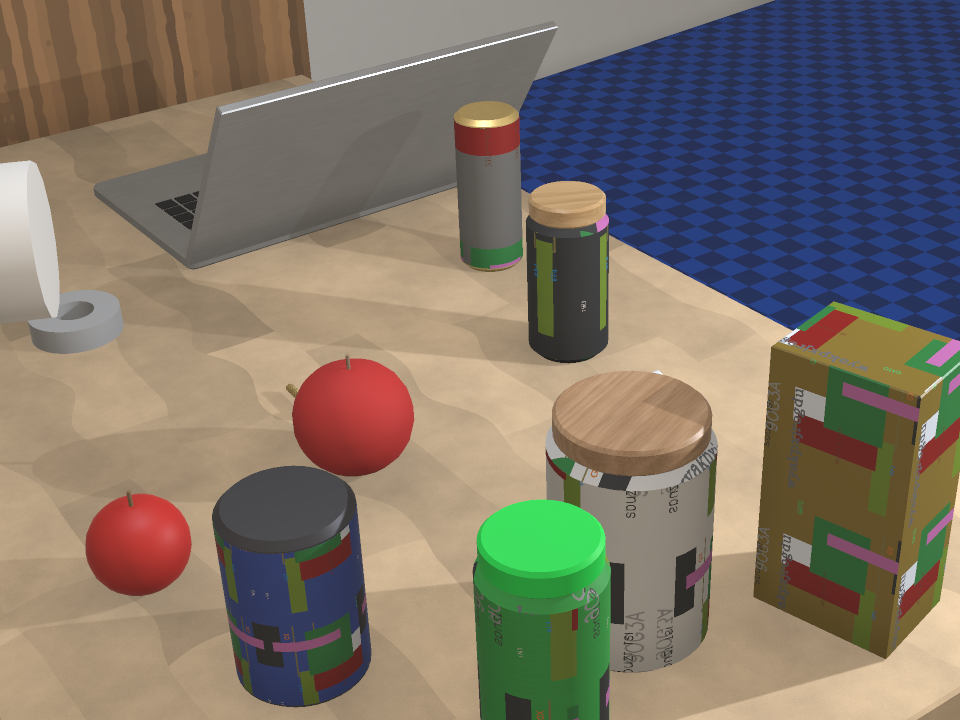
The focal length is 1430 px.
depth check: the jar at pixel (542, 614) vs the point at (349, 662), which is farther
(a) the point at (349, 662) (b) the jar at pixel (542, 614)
(a)
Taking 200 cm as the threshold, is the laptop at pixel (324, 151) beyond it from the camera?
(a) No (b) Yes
(a)
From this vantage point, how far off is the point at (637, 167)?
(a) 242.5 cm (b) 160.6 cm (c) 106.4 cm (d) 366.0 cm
(d)
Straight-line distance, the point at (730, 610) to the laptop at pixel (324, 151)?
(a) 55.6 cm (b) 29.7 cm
(a)
